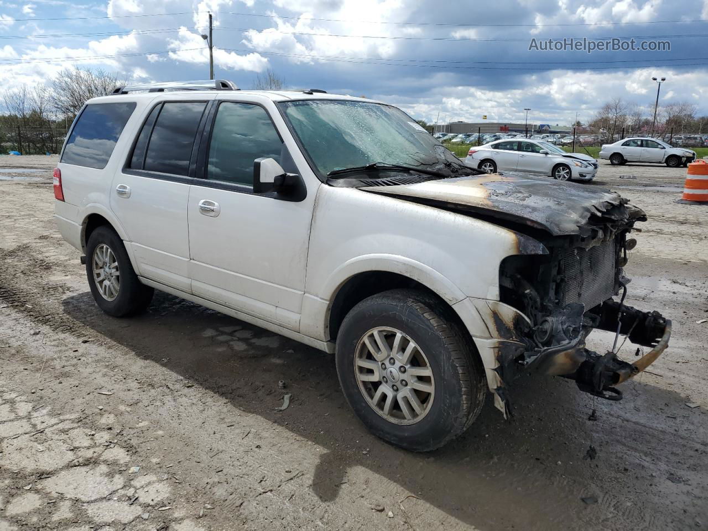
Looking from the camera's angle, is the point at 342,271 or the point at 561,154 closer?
the point at 342,271

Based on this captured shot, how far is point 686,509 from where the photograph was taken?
2775mm

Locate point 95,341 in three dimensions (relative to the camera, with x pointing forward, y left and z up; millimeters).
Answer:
(4789, 2199, -648)

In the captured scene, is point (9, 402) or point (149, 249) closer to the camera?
point (9, 402)

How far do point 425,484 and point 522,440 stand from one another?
77 centimetres

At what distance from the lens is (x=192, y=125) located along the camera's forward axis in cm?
433

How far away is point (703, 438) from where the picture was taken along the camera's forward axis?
3.42 meters

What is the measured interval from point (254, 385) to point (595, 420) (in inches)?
91.2

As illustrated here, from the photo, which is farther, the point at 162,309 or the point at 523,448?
the point at 162,309

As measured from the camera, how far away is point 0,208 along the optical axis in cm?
1177

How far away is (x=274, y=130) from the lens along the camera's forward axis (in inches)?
149

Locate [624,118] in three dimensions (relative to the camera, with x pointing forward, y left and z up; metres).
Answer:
(54.19, -26.10, 14.21)

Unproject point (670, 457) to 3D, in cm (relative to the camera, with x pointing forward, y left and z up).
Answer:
(322, -181, -110)

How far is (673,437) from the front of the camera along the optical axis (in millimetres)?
3428

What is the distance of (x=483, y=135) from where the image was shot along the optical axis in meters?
51.1

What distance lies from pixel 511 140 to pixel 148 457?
752 inches

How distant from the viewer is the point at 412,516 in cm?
273

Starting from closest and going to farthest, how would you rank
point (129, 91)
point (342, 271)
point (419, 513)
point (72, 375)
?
point (419, 513) → point (342, 271) → point (72, 375) → point (129, 91)

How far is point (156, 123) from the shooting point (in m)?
4.67

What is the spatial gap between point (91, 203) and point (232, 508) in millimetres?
3450

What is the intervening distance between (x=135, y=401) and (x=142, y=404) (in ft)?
0.24

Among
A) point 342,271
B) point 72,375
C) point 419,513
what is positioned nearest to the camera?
point 419,513

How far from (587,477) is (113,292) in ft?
13.9
